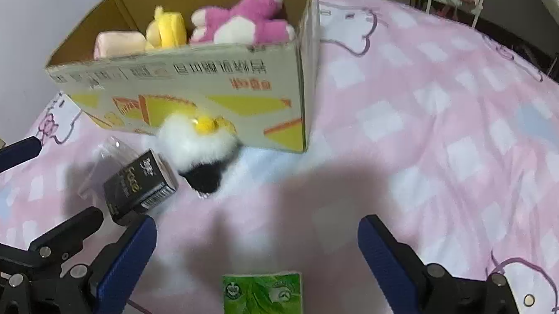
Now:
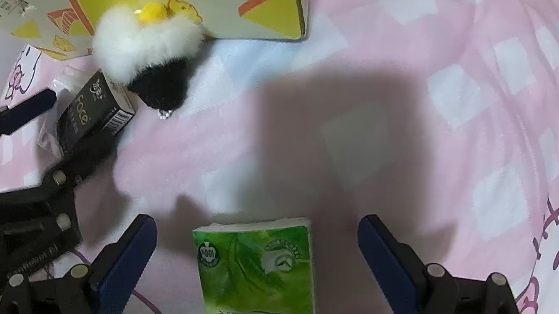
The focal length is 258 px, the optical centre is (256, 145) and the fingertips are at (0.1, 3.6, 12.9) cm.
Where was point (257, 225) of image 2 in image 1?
[267, 274]
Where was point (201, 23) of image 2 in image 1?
[236, 135]
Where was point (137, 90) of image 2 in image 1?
[187, 176]
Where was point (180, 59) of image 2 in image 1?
[222, 161]
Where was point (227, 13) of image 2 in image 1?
[256, 132]
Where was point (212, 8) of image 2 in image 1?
[245, 128]
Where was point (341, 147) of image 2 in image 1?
[325, 226]
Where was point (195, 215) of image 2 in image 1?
[222, 267]
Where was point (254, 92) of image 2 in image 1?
[268, 187]
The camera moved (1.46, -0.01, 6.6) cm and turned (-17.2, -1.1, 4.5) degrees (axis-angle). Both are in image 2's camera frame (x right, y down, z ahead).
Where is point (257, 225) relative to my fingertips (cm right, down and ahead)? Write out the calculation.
Same point in image 1: (267, 274)
Lens distortion: too large to triangulate
Depth ≈ 11.0 cm
Right of the camera ≈ 0.0 cm
Down from the camera ≈ 3.6 cm
Offset = (right, down, depth) - fingertips = (0.0, 3.6, 11.0) - (0.1, 3.6, 12.9) = (-0.1, 0.0, -1.9) cm
Between the fingers? yes
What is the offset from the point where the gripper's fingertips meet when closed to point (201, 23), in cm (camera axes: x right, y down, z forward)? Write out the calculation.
Same point in image 1: (236, 135)
Lens distortion: too large to triangulate
Depth ≈ 12.7 cm
Right of the camera ≈ -3.0 cm
Down from the camera ≈ -6.7 cm
Offset = (right, down, depth) - fingertips = (-3.0, -6.7, 12.7) - (0.1, 3.6, 12.9) = (-3.1, -10.3, -0.2) cm
Between the fingers? no
